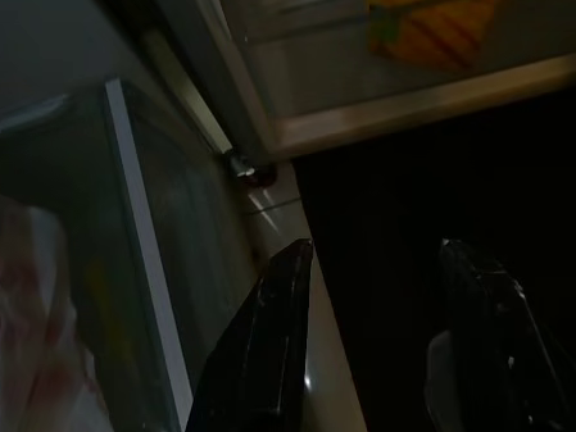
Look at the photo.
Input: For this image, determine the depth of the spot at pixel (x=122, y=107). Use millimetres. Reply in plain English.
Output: Measured from the camera, the spot at pixel (x=122, y=107) is 345 mm away.
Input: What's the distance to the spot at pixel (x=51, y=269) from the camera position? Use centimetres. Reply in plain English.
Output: In camera coordinates, the spot at pixel (x=51, y=269) has a depth of 29.4 cm.
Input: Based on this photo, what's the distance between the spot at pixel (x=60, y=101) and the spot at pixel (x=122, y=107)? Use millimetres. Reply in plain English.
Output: As the crow flies, the spot at pixel (x=60, y=101) to the spot at pixel (x=122, y=107) is 42 mm.
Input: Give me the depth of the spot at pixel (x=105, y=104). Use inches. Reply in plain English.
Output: The spot at pixel (x=105, y=104) appears at a camera distance of 13.8 in.
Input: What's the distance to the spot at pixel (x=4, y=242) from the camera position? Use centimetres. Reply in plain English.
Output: The spot at pixel (x=4, y=242) is at a depth of 27.2 cm.
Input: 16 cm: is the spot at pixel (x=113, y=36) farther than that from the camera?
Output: Yes
